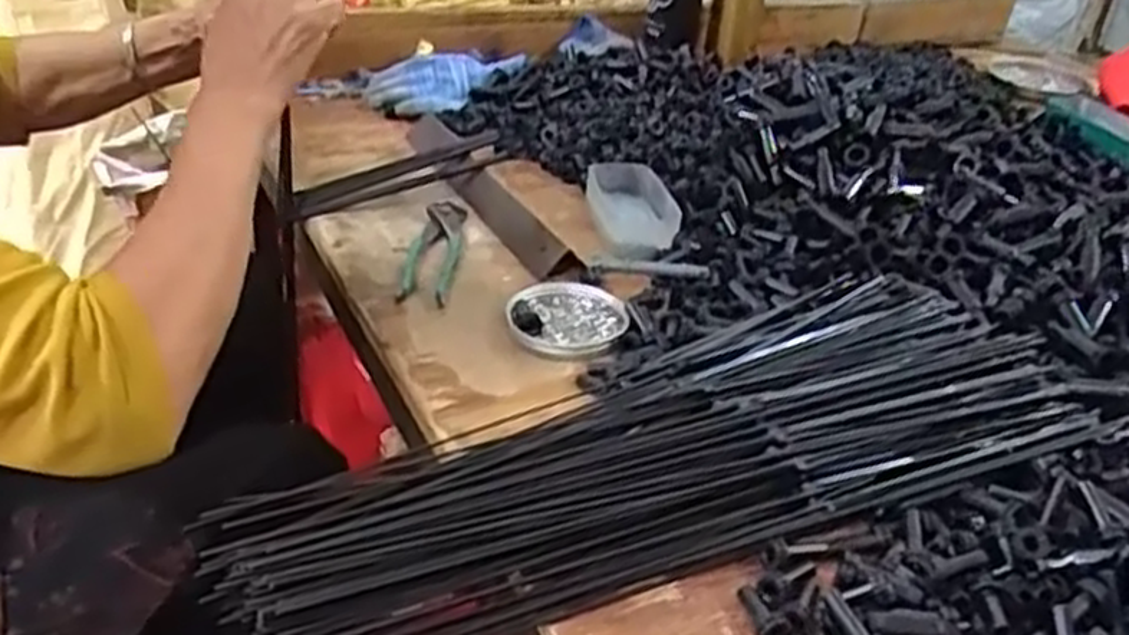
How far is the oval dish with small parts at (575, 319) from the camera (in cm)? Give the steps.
Edge pixels: (506, 320), (630, 320)
Actual size ≈ 9.4 cm
Apparent size = 630 - 506 = 124 px
Focal length ≈ 1030 px
Depth = focal length · actual size / apparent size = 1030 · 9.4 / 124 = 78.1 cm
